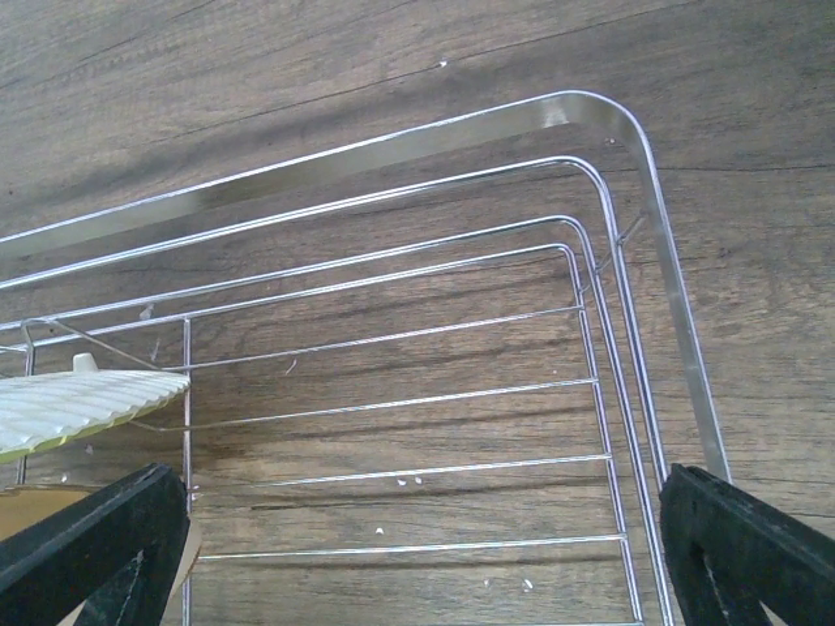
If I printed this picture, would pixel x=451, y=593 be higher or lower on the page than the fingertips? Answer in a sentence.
Pixel x=451, y=593 is lower in the picture.

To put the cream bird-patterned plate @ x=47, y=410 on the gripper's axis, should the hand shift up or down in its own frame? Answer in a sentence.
Go down.

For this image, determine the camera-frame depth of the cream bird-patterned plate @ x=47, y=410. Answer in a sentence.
The depth is 0.163 m.

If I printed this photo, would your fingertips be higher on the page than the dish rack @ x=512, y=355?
No.

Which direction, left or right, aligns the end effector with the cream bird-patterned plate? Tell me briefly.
Easy: left.

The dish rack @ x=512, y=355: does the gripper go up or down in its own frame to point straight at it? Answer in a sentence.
Move down.

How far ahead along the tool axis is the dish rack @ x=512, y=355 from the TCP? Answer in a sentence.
It's 0.138 m.

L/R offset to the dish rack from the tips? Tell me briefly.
Roughly 0.042 m right for the dish rack.

